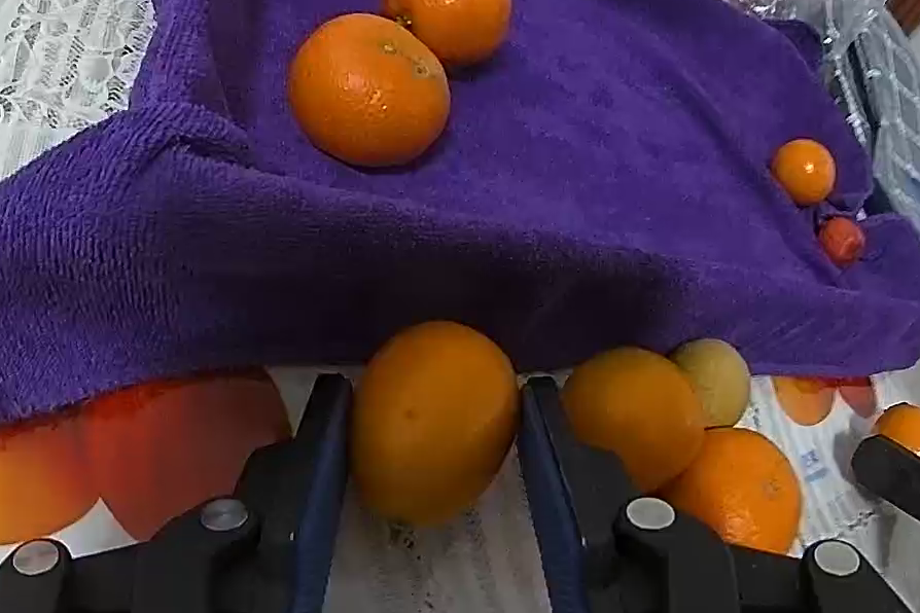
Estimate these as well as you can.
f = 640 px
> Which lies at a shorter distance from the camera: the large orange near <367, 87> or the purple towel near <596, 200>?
The large orange, it seems.
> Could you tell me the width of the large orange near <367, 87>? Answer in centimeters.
That'd be about 4.1 cm.
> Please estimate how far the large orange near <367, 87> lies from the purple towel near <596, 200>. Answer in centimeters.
I get 9.1 cm.
